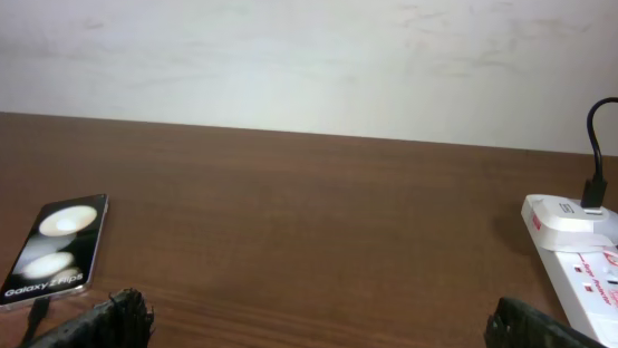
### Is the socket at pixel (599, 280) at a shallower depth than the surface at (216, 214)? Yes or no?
Yes

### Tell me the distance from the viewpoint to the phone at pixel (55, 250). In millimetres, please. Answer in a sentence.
The depth is 369 mm.

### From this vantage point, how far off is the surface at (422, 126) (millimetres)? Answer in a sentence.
The depth is 592 mm.

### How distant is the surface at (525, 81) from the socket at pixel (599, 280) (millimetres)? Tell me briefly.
Close to 340 mm.

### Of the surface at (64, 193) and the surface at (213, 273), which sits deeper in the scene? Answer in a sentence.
The surface at (64, 193) is farther.

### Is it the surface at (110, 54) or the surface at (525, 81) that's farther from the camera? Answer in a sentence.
I'd go with the surface at (110, 54).

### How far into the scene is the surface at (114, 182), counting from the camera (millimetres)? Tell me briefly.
504 mm.

